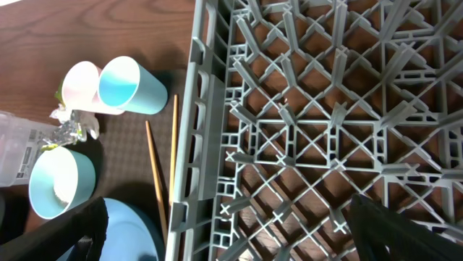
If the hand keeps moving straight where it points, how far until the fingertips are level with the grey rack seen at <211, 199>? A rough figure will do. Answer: 7 inches
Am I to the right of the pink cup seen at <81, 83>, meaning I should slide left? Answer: yep
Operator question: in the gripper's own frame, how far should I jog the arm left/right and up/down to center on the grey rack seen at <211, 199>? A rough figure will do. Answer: 1 inch to the left, 6 inches down
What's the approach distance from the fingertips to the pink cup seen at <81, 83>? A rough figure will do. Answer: 12 inches
